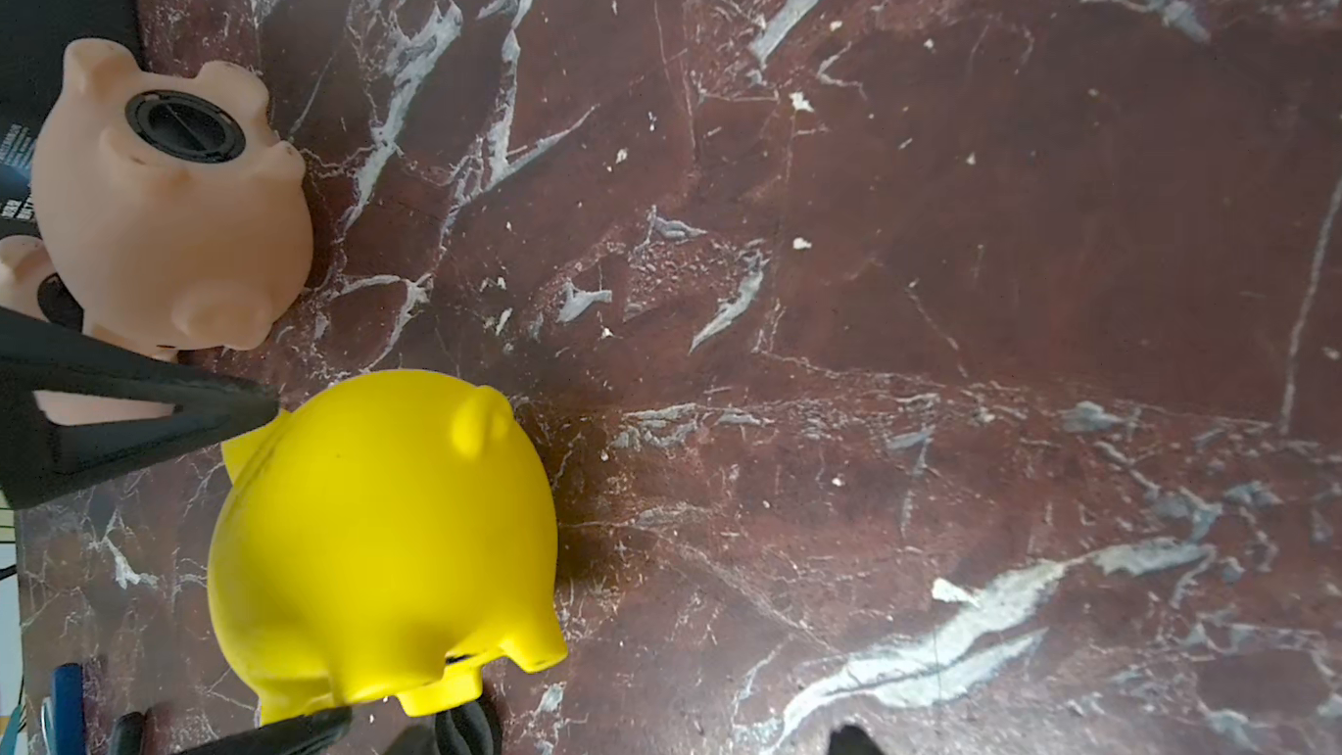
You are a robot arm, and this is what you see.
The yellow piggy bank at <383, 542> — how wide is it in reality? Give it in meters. 0.099 m
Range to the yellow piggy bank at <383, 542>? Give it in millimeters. 177 mm
